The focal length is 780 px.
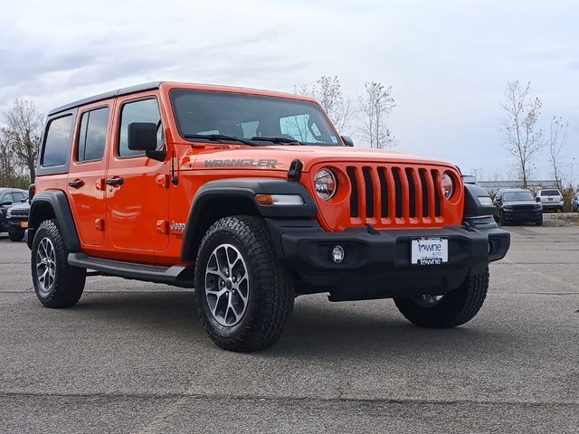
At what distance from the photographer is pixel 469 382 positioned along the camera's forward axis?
436 cm

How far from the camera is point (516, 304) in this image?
24.9 ft

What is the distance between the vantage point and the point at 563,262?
12398 mm

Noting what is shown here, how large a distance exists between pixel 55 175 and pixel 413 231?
4.15 metres

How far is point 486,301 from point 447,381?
11.7 feet

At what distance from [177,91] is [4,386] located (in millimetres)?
2903

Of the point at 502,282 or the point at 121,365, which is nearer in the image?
the point at 121,365

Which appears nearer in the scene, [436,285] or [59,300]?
[436,285]

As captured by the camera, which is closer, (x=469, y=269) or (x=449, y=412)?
(x=449, y=412)

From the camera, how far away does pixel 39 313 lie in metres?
7.25

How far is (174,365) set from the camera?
486 cm

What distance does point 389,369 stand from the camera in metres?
4.71

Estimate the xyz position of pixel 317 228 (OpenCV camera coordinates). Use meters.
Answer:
(0.18, 0.07, 4.90)

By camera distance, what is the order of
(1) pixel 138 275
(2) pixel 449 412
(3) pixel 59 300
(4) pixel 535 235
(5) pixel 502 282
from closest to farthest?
(2) pixel 449 412 < (1) pixel 138 275 < (3) pixel 59 300 < (5) pixel 502 282 < (4) pixel 535 235

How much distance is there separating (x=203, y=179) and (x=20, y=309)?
2966mm

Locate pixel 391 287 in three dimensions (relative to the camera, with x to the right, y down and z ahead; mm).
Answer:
(673, 464, 5148)

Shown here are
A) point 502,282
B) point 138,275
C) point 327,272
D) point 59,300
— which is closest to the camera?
point 327,272

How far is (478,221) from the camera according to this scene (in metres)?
5.66

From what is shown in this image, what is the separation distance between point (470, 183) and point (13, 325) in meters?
3.94

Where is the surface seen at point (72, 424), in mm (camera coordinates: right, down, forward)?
(-1015, 972, 3646)

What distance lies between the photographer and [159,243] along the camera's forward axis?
6031 mm

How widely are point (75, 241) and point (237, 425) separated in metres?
4.12

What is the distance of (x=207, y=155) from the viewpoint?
5688mm
